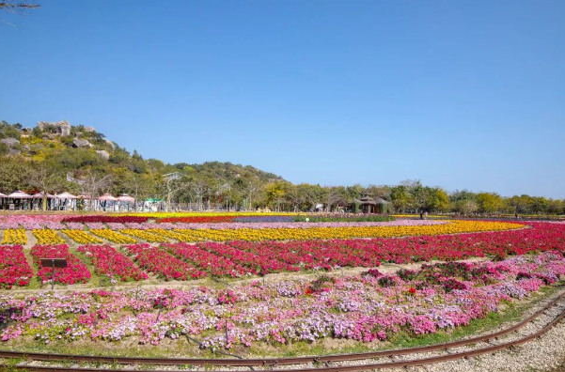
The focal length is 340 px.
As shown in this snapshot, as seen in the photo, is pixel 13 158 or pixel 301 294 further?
pixel 13 158

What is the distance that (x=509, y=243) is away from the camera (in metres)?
26.0

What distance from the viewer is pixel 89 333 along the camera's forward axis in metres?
8.69

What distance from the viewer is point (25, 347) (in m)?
8.16

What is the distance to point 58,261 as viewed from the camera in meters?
11.6

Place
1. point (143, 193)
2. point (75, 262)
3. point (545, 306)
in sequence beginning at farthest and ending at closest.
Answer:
point (143, 193) > point (75, 262) > point (545, 306)

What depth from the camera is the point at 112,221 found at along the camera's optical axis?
3400 centimetres

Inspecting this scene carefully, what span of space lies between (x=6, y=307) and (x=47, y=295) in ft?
4.11

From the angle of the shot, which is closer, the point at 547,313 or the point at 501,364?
the point at 501,364

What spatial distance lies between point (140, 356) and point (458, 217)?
227 feet

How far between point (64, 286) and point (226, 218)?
27.5 meters

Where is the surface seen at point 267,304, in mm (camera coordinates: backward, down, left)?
(-11275, 3860, 485)

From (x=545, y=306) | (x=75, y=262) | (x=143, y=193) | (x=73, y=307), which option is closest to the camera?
(x=73, y=307)

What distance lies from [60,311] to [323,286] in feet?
28.4

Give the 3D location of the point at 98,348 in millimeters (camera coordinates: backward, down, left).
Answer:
(-8252, 3855, 4351)

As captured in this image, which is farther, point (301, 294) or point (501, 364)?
point (301, 294)

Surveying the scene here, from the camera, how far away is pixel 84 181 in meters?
71.6

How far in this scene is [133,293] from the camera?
1196cm

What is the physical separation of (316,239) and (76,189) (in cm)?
6019

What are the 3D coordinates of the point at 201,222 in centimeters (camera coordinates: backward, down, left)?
(-3675, 385, 858)

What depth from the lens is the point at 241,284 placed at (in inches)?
555

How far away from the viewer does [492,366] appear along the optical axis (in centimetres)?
782

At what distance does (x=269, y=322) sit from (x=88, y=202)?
230 feet
